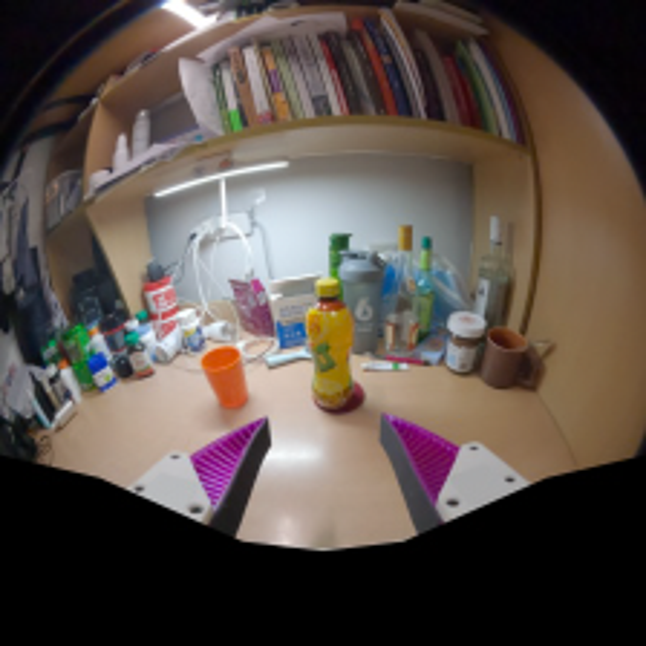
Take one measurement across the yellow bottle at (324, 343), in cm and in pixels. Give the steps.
Actual size ≈ 5.7 cm
Edge pixels: (310, 343), (350, 343)
Size in pixels = 350 - 310 = 40 px
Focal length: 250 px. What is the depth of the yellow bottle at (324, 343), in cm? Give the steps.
Depth = focal length * actual size / size in pixels = 250 * 5.7 / 40 = 35.6 cm
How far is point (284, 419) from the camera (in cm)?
39.7
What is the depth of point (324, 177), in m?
0.655
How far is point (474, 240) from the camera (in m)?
0.598
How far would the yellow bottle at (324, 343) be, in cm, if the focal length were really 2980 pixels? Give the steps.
Depth = focal length * actual size / size in pixels = 2980 * 5.7 / 40 = 424.6 cm
